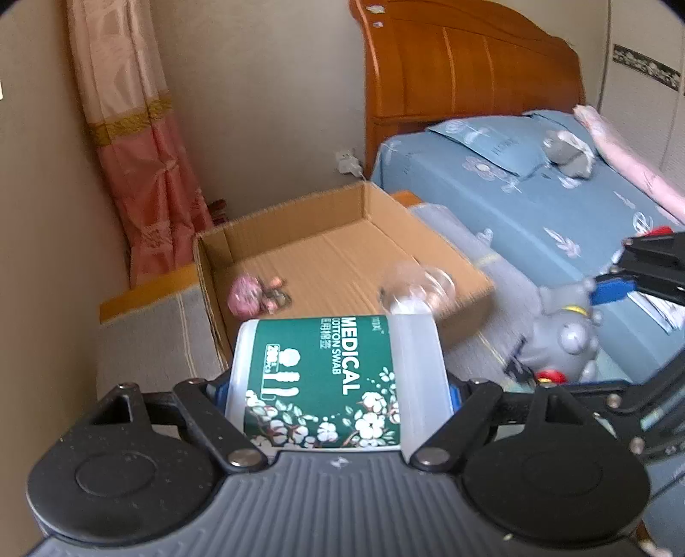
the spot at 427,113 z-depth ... 42.2 in
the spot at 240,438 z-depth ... 2.6 in
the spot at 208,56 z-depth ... 30.5 in
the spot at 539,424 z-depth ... 2.6 in
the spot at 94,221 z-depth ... 21.8 in
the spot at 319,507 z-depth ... 1.7 in
